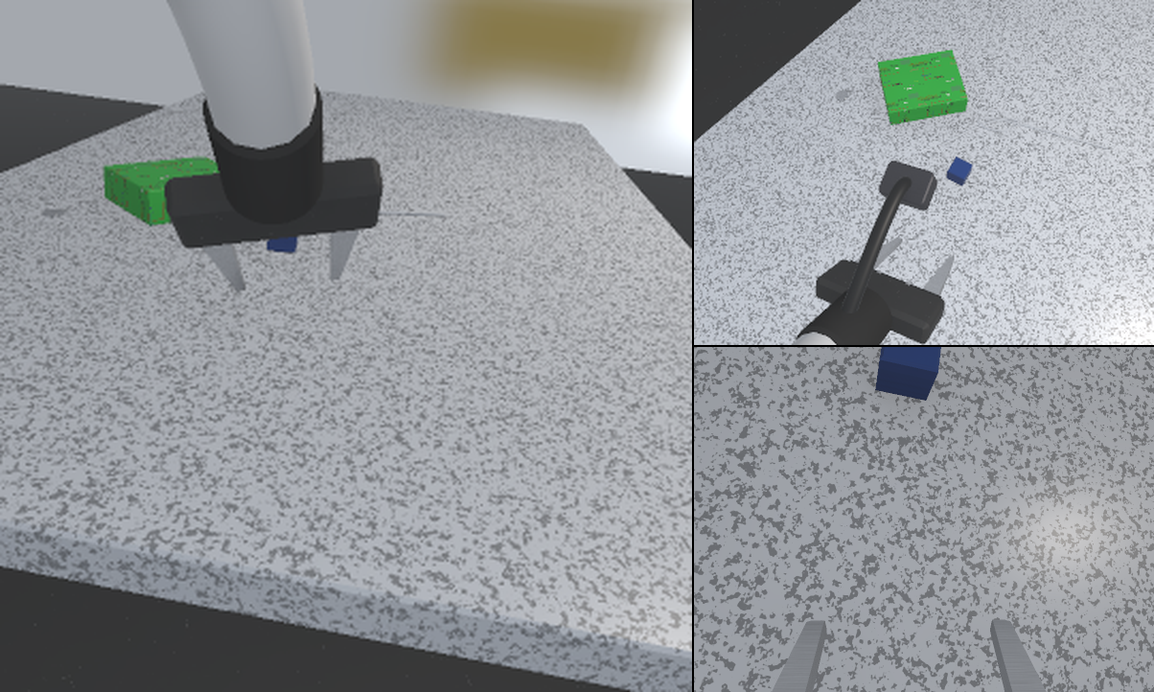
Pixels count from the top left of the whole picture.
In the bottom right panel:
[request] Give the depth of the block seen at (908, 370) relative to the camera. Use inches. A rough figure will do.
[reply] 6
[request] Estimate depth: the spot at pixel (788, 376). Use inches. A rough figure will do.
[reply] 6
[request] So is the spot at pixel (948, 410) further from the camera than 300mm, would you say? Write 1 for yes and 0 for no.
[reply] 0
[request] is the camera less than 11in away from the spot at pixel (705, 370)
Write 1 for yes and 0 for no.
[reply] 1
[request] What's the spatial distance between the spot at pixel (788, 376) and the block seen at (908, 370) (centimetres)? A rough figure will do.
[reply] 6
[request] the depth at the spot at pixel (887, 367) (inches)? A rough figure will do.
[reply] 6
